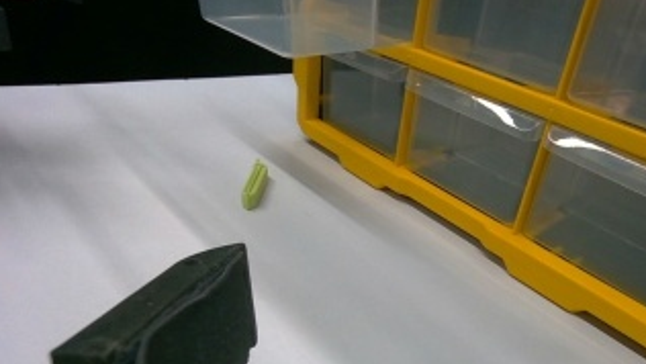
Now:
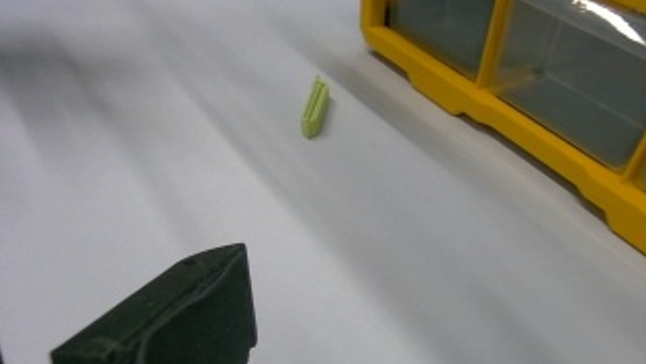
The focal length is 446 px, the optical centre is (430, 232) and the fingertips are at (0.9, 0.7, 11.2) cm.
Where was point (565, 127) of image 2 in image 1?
[468, 194]
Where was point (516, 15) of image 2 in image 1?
[422, 108]
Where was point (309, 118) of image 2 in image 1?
[249, 193]
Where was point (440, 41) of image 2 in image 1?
[365, 130]
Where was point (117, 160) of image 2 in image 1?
[65, 228]
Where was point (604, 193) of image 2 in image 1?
[500, 243]
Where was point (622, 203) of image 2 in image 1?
[515, 251]
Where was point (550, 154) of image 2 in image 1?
[457, 215]
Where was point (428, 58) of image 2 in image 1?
[355, 143]
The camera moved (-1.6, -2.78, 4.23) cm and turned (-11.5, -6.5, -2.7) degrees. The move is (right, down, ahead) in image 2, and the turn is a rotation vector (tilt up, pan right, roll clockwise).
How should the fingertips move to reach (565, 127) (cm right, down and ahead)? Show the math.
Same point in image 1: (468, 194)
Lens distortion: small
Corrected for the turn = (468, 194) rotated by (11.5, 6.5, 2.7) degrees = (526, 103)
Parallax in x = 526 - 565 = -39 px
Pixels from centre = 526 - 430 = 96 px
Depth = (focal length * move right - pixels from centre * move ahead) / parallax = (446 * (-1.6) - 96 * 4.23) / (-39) = (-713.6 - 406.08) / (-39) = -1119.68 / (-39) = 28.7 cm
Right of the camera = (x - centre x) * depth / focal length = (565 - 430) * 28.7 / 446 = 8.7 cm
Down from the camera = (y - centre y) * depth / focal length = (127 - 232) * 28.7 / 446 = -6.8 cm
From the fingertips = (right, down, depth) - fingertips = (8.7, -6.8, 28.7) - (0.9, 0.7, 11.2) = (7.8, -7.5, 17.5) cm
Would the fingertips close on that exact spot? no
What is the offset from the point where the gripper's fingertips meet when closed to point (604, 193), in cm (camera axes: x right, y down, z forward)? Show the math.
Same point in image 1: (500, 243)
Lens distortion: small
Corrected for the turn = (500, 243) rotated by (11.5, 6.5, 2.7) degrees = (556, 156)
Parallax in x = 556 - 604 = -48 px
Pixels from centre = 556 - 430 = 126 px
Depth = (focal length * move right - pixels from centre * move ahead) / parallax = (446 * (-1.6) - 126 * 4.23) / (-48) = (-713.6 - 532.98) / (-48) = -1246.58 / (-48) = 26.0 cm
Right of the camera = (x - centre x) * depth / focal length = (604 - 430) * 26.0 / 446 = 10.1 cm
Down from the camera = (y - centre y) * depth / focal length = (193 - 232) * 26.0 / 446 = -2.3 cm
From the fingertips = (right, down, depth) - fingertips = (10.1, -2.3, 26.0) - (0.9, 0.7, 11.2) = (9.2, -3.0, 14.8) cm
Would the fingertips close on that exact spot? no
